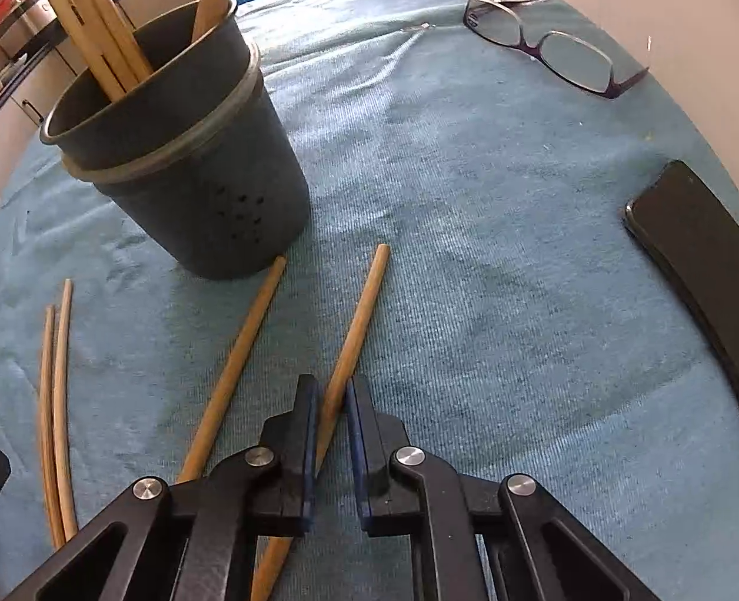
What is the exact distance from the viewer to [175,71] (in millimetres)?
69

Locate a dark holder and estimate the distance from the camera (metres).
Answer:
[194,168], 0.095 metres

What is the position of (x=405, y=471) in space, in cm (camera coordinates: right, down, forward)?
(0.9, 3.7, 7.3)

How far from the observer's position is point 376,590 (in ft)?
0.32

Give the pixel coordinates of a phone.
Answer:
(723, 297)

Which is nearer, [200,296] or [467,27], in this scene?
[200,296]

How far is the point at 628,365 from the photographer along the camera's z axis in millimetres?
116

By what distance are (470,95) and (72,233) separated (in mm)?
286

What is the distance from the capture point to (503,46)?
0.675ft

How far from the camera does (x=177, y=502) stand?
61mm

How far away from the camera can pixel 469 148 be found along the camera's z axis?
0.17 m

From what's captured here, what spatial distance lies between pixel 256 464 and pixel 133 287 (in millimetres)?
143

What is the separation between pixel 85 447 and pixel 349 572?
0.461ft

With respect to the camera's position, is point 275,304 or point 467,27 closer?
point 275,304

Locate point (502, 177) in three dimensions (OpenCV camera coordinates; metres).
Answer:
(0.065, -0.058, 0.158)

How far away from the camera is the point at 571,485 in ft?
0.34

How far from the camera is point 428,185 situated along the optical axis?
161 mm

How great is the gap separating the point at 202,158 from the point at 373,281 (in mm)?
79

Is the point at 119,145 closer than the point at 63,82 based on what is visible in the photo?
Yes
